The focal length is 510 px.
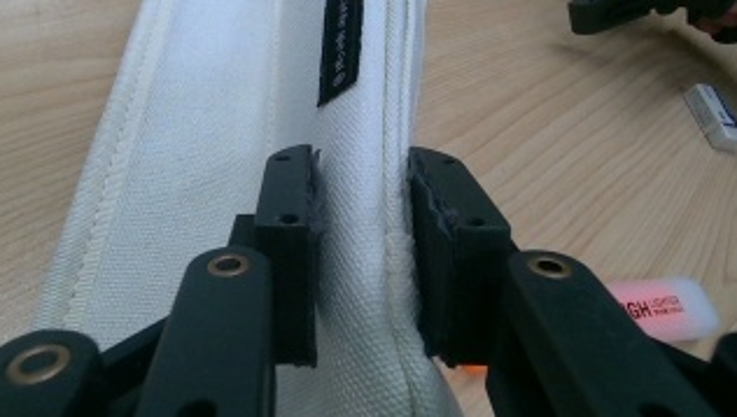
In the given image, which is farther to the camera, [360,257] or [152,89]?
[152,89]

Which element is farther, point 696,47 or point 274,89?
point 696,47

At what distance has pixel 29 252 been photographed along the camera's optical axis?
143mm

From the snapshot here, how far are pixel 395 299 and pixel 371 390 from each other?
0.017 metres

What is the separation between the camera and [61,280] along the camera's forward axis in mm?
136

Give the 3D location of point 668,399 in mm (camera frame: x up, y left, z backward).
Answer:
(-20, -31, -55)

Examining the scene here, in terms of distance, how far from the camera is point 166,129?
176 mm

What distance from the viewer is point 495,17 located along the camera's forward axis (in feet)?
0.993

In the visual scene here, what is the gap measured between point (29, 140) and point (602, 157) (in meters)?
0.258

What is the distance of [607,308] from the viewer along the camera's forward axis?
0.225 ft

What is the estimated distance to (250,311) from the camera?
65 millimetres

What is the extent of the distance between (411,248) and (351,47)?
68 mm

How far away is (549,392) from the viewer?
0.206ft

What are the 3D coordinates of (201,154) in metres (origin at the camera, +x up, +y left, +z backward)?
(0.019, 0.060, -0.176)

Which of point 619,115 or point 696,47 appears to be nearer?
point 619,115

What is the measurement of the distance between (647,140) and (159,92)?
25.7 cm

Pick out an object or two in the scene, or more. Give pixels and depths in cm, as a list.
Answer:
- pencil case (220, 138): 18.2 cm

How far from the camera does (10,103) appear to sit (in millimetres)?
164
